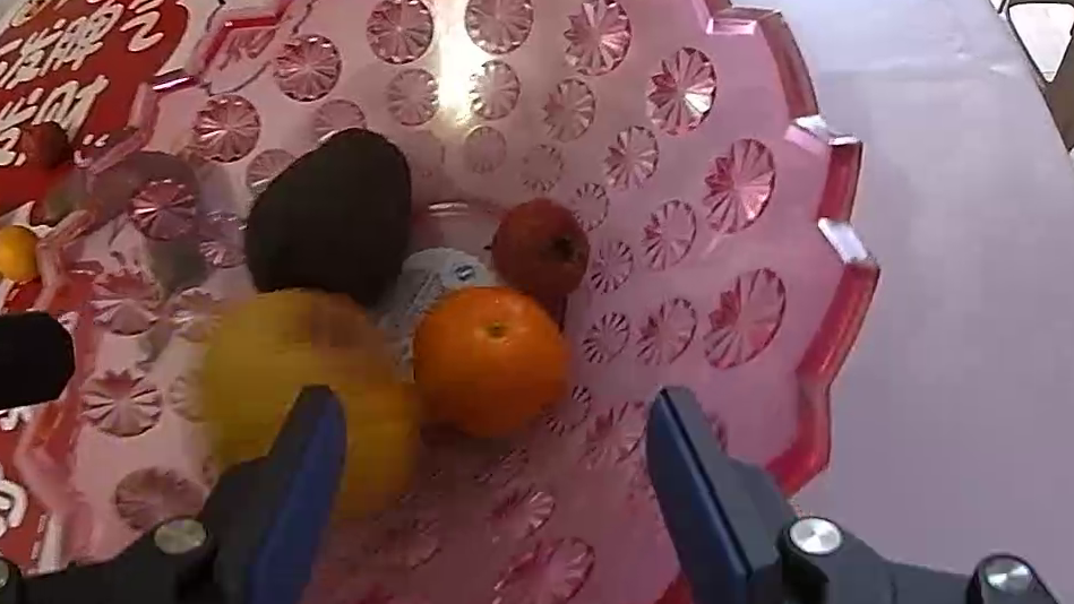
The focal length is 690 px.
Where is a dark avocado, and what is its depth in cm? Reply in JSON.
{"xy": [332, 225], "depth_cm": 22.4}
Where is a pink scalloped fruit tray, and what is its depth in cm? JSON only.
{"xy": [608, 83], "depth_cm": 24.5}
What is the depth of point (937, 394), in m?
0.18
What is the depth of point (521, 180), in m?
0.27
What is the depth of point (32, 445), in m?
0.18
